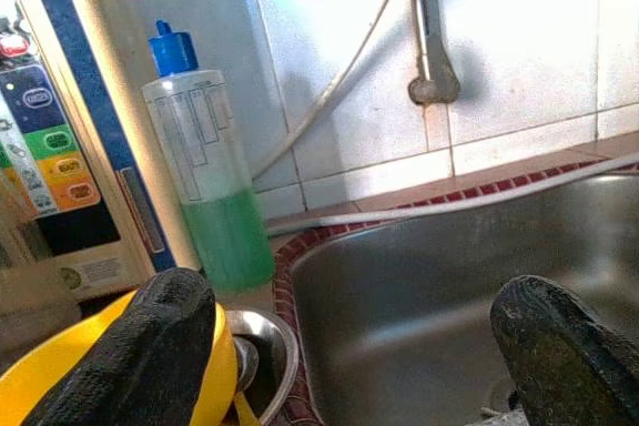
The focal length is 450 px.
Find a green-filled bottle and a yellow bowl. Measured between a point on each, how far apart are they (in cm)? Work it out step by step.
Green-filled bottle: pixel (188, 102), depth ≈ 31.5 cm
Yellow bowl: pixel (18, 391), depth ≈ 20.4 cm
Gap in the image plane ≈ 17.8 cm
Depth gap = 31.5 − 20.4 = 11.1 cm
Total distance = √(gap in the image plane² + depth gap²) = √(17.8² + 11.1²) = 21.0 cm
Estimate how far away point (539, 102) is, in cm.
54.3
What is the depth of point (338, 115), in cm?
51.5
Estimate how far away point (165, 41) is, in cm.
31.3
